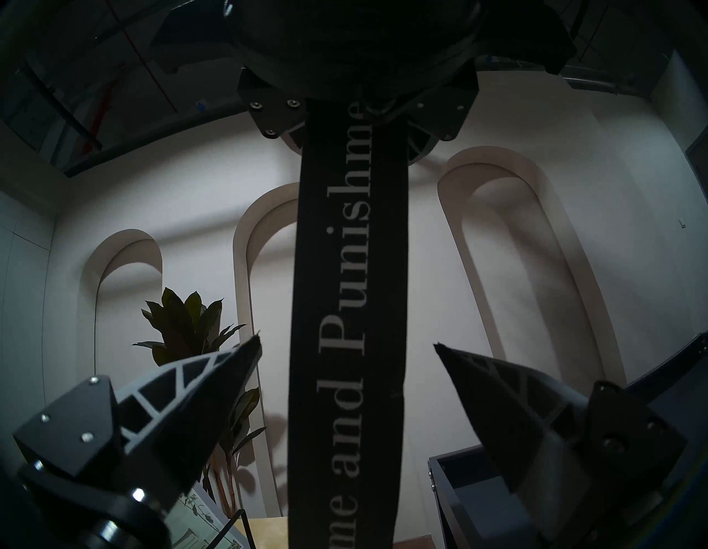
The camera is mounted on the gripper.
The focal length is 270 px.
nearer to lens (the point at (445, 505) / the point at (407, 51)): the point at (407, 51)
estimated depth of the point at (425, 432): 1.24 m
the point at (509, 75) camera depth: 1.96 m
